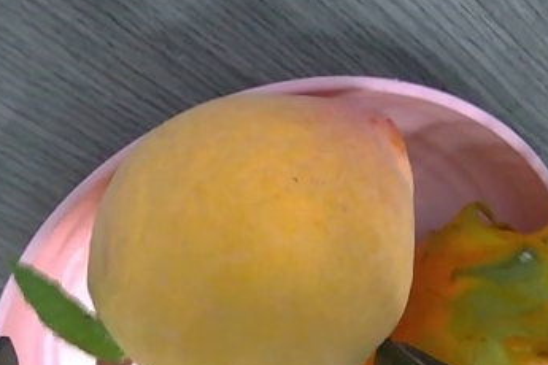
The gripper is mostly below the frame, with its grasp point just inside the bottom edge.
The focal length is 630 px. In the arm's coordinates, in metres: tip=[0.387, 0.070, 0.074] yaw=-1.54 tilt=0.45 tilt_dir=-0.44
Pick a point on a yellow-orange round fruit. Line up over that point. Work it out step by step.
Yellow-orange round fruit: pixel (254, 240)
Where the gripper would land: (194, 352)
Gap right in the image ≈ 0.009 m
Gap up in the image ≈ 0.036 m
Image right, in the arm's axes = (cos(yaw), sin(yaw)) = (cos(-1.54), sin(-1.54)) = (0.031, -1.000)
Image up, in the arm's axes = (-sin(yaw), cos(yaw)) = (1.000, 0.031)
Move = gap right · image right + gap up · image up = 0.009 · (0.031, -1.000) + 0.036 · (1.000, 0.031) = (0.036, -0.008) m
Target = tip + move = (0.387, 0.070) + (0.036, -0.008) = (0.423, 0.062) m
Distance to move = √(0.036² + (-0.008)²) = 0.037 m
Lined up already (within 0.02 m)? 0.037 ≥ 0.02, so no
